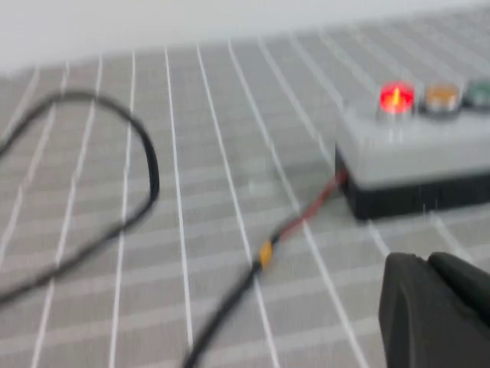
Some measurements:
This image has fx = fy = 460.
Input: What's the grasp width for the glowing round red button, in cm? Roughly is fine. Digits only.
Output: 2
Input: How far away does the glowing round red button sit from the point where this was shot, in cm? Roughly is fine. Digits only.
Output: 34
